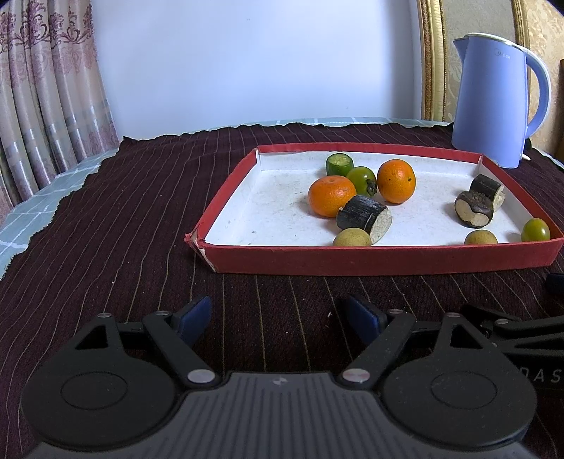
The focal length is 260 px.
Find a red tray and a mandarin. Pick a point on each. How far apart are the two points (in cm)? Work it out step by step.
Red tray: pixel (259, 225), depth ≈ 24.3 cm
Mandarin: pixel (330, 193), depth ≈ 22.7 cm
Difference across the image ≈ 6.8 cm
Depth difference = 24.3 - 22.7 = 1.6 cm
Straight-line distance = √(difference across the image² + depth difference²) = √(6.8² + 1.6²) = 7.0 cm
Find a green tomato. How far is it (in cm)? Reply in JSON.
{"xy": [361, 176], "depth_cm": 24.3}
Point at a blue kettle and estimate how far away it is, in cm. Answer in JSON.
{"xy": [492, 126], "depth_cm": 30.4}
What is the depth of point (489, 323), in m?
0.097
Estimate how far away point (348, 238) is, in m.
0.175
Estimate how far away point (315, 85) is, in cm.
75.5
